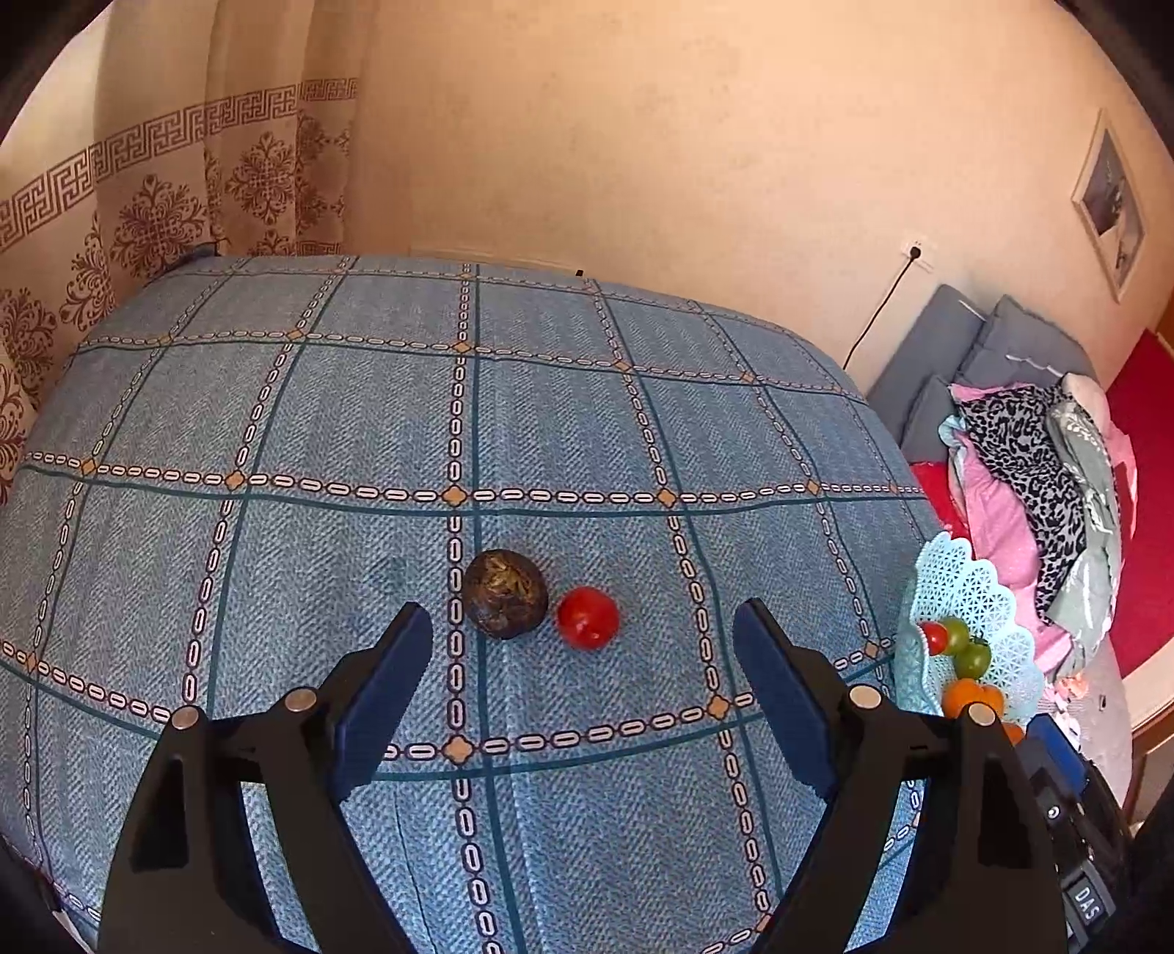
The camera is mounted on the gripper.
(1) Please work out how wide the dark round fruit at pixel x=505, y=593 is. Round it. Use a full sentence.
Solution: The dark round fruit at pixel x=505, y=593 measures 4 centimeters across.
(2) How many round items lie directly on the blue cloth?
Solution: Two round items
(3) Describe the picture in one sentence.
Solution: Open black gripper jaws are over a blue checked cloth with a dark round item and a small red one on it, beside a light blue basket of produce and a pile of clothes.
(4) Tell me how wide the red tomato at pixel x=587, y=616 is. Round it. Use a full sentence.
Solution: The red tomato at pixel x=587, y=616 is roughly 3 centimeters across.
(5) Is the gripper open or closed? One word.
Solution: Open
